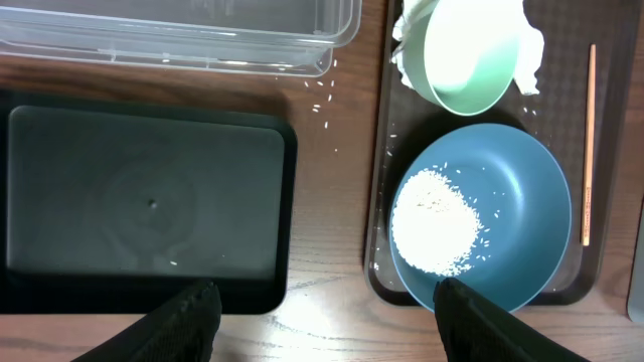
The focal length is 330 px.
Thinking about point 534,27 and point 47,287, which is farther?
point 534,27

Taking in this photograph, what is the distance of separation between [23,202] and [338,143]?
0.296 m

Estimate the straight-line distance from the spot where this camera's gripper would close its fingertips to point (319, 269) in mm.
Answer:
262

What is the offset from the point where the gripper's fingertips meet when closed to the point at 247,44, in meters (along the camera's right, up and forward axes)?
(-0.061, 0.143, 0.165)

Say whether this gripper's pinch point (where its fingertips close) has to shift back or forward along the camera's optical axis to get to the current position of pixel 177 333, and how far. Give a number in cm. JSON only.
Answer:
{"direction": "back", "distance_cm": 2.5}

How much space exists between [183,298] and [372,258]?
0.295 meters

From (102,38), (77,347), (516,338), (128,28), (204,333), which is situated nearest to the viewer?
(516,338)

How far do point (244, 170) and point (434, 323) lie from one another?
27.9 cm

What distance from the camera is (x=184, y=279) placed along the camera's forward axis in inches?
12.74

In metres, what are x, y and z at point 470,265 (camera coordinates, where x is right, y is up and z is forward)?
(0.167, -0.097, 0.375)

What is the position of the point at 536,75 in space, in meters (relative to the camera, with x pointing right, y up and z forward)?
(0.241, 0.121, 0.369)

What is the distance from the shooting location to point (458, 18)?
13.01 inches

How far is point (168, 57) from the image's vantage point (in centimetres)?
30.3

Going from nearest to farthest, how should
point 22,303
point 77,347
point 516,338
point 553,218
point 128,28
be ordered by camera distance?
point 516,338
point 128,28
point 22,303
point 77,347
point 553,218

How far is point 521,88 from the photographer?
0.363m

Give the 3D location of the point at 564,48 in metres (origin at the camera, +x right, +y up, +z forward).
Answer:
(0.274, 0.153, 0.372)

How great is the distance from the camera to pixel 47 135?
0.953 feet

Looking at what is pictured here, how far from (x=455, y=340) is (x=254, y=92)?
0.950 ft

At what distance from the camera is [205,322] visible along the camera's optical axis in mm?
86

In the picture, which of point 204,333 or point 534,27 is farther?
point 534,27

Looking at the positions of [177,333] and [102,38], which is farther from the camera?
[102,38]

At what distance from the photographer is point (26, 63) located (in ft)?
0.937

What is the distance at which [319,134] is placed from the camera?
33.6cm

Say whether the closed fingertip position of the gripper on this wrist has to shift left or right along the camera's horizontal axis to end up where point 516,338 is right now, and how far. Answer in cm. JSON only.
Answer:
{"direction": "right", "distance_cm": 3.7}

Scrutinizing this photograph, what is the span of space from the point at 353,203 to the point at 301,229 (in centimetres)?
6.2

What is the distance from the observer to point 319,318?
1.167 ft

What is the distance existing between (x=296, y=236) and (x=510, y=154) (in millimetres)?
244
